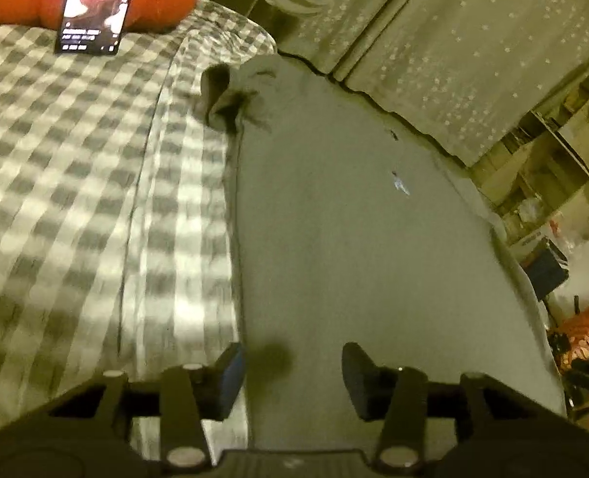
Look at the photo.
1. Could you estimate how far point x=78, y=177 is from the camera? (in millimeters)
approx. 220 mm
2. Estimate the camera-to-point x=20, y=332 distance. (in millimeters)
approx. 141 mm
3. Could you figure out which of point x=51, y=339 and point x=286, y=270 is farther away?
point x=286, y=270
